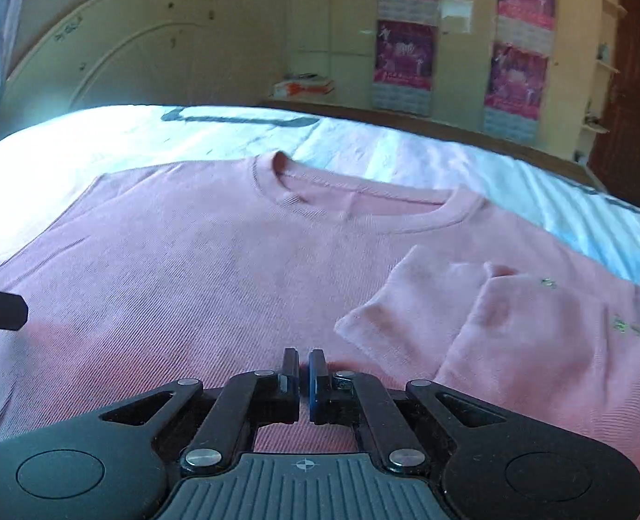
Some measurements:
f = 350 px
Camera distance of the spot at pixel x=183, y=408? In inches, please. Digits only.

2.8

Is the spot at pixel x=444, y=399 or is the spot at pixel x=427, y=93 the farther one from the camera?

spot at pixel x=427, y=93

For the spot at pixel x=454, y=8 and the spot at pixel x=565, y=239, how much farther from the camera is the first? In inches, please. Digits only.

53.2

